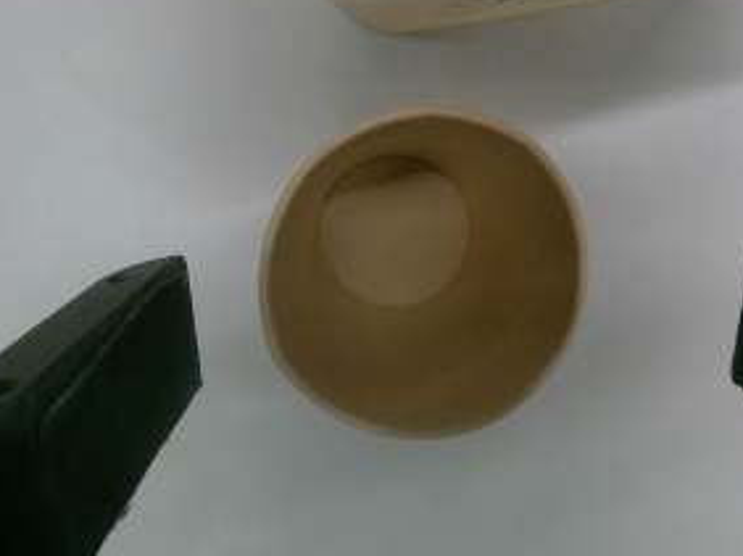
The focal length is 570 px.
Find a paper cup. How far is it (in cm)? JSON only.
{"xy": [422, 272], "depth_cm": 20.3}
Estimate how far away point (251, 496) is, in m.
0.214
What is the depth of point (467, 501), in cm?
22.7
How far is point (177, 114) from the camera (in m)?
0.187
